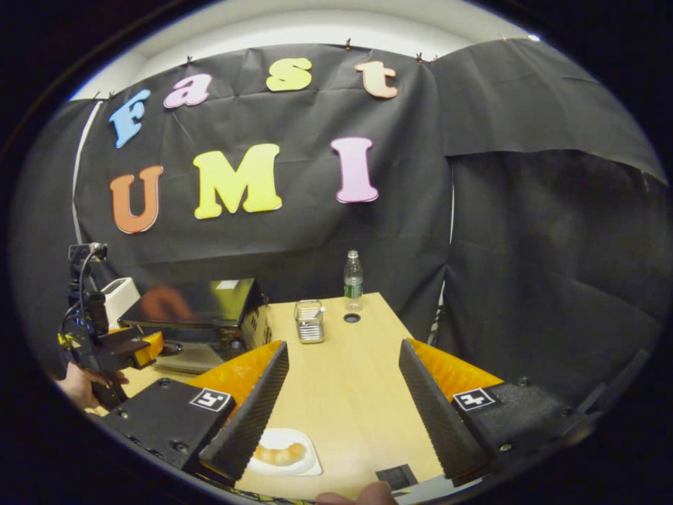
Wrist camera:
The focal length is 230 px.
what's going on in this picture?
an open two-jaw gripper points at a wooden table with a few items on it, in front of black curtains with big colourful letters, while a hand holds another device at the left.
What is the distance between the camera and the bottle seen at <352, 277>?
70.0 centimetres
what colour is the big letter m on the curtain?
the letter m is yellow.
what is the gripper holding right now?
nothing, its jaws are empty
